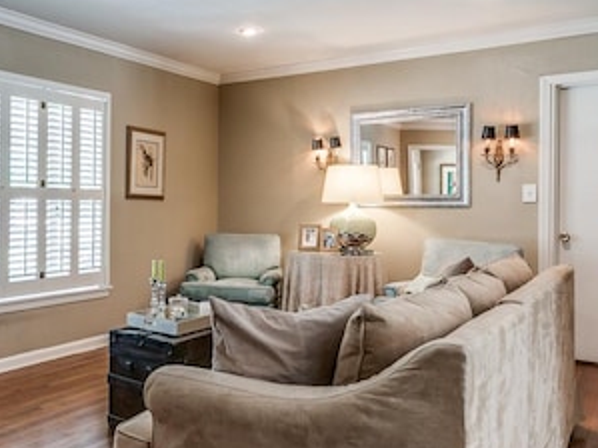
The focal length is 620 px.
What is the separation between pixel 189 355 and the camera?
125 inches

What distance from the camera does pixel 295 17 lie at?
449 centimetres

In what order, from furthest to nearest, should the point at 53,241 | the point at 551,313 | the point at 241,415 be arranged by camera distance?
the point at 53,241, the point at 551,313, the point at 241,415

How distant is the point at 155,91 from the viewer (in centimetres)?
547

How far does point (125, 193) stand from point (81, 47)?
1.27 m

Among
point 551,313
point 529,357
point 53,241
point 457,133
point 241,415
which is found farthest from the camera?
point 457,133

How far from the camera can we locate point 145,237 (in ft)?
17.8

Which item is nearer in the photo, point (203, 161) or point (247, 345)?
point (247, 345)

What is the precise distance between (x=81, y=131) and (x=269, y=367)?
335cm

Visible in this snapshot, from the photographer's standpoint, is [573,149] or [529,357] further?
[573,149]

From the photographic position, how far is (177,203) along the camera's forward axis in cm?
581

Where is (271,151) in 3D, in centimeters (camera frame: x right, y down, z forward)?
(-30, -72, 615)

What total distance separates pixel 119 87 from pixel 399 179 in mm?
2525

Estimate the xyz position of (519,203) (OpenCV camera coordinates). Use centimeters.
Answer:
(164, -17, 519)

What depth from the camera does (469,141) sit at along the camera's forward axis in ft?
17.5

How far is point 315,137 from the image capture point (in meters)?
5.95

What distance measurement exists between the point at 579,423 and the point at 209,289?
283 centimetres

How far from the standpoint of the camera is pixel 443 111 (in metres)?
5.39

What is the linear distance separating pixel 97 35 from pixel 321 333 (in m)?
3.64

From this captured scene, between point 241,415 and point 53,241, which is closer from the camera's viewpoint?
point 241,415

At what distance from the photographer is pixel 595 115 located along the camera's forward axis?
5.04m

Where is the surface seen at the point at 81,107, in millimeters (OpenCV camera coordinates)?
(-1731, -930, 4688)

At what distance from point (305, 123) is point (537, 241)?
2.20 m
